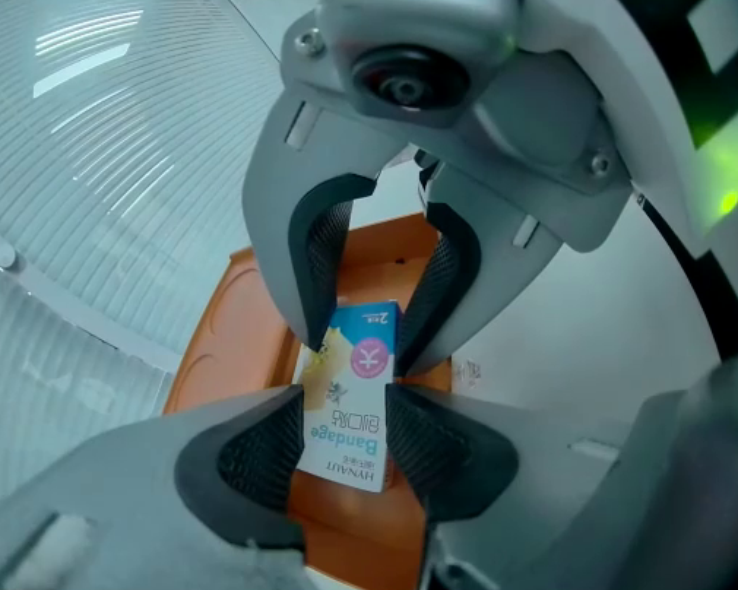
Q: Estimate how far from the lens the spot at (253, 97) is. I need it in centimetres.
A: 49.5
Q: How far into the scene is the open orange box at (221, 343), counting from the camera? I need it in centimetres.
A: 17.7
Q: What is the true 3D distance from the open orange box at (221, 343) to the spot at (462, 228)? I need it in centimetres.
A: 21.2
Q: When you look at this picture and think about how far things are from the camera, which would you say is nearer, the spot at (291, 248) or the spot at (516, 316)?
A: spot at (291, 248)
